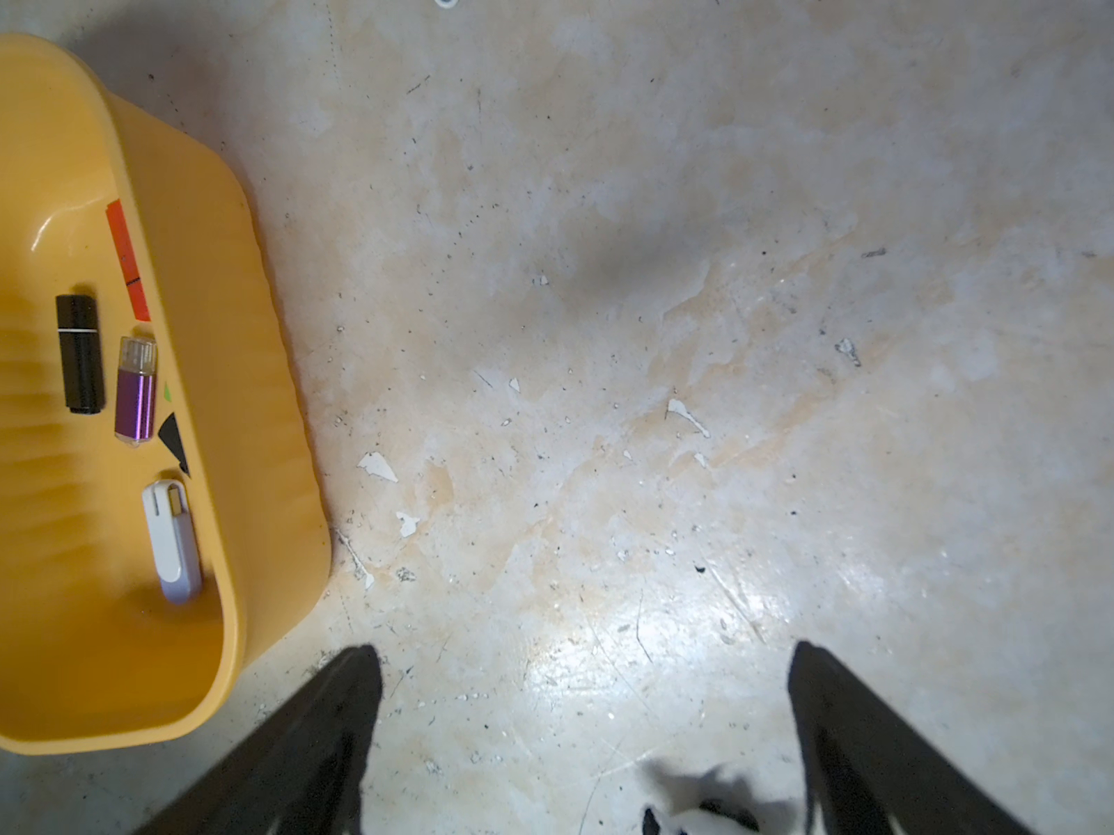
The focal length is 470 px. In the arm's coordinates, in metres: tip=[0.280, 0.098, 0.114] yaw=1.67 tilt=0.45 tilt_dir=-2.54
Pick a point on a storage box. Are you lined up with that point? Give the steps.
Storage box: pixel (232, 361)
Going straight down, the gripper lands at: (621, 520)
Error right in the picture ≈ -0.151 m
Error up in the picture ≈ 0.061 m
Picture right, in the arm's axes = (cos(yaw), sin(yaw)) = (cos(1.67), sin(1.67)) = (-0.099, 0.995)
Picture up, in the arm's axes = (-sin(yaw), cos(yaw)) = (-0.995, -0.099)
Move = error right × picture right + error up × picture up = -0.151 × (-0.099, 0.995) + 0.061 × (-0.995, -0.099) = (-0.046, -0.156) m
Goal = tip + move = (0.280, 0.098) + (-0.046, -0.156) = (0.234, -0.058) m
Length of the move = √((-0.046)² + (-0.156)²) = 0.163 m
Lined up (within 0.02 m)? 0.163 ≥ 0.02, so no
